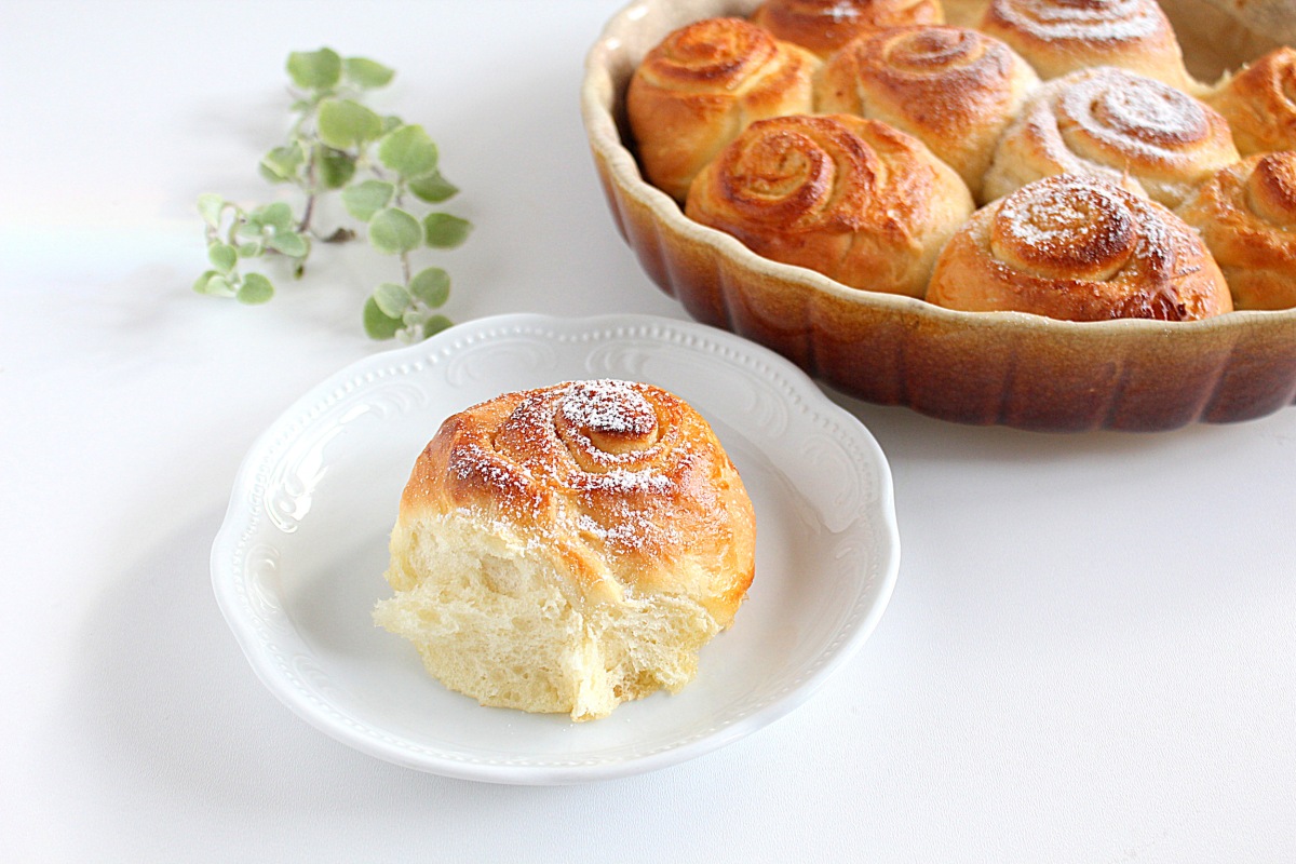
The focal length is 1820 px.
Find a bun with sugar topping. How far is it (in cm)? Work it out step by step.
Position in the image: (569, 548)
Edges: (375, 618), (740, 486)
Apparent size = √((740 - 375)² + (618 - 486)²) = 388 px
Real size ≈ 9.8 cm
Depth = focal length × real size / apparent size = 1820 × 9.8 / 388 = 46.0 cm
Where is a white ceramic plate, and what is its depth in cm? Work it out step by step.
Position in the image: (367, 466)
Edges: (212, 569), (890, 522)
Apparent size = √((890 - 212)² + (569 - 522)²) = 680 px
Real size ≈ 18.6 cm
Depth = focal length × real size / apparent size = 1820 × 18.6 / 680 = 49.8 cm
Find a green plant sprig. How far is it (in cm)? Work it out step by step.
Position in the image: (364, 190)
Edges: (310, 53), (375, 338)
Apparent size = √((375 - 310)² + (338 - 53)²) = 292 px
Real size ≈ 10.4 cm
Depth = focal length × real size / apparent size = 1820 × 10.4 / 292 = 64.8 cm
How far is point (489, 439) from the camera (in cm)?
47.2
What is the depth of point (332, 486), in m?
0.521
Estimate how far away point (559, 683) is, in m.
0.456
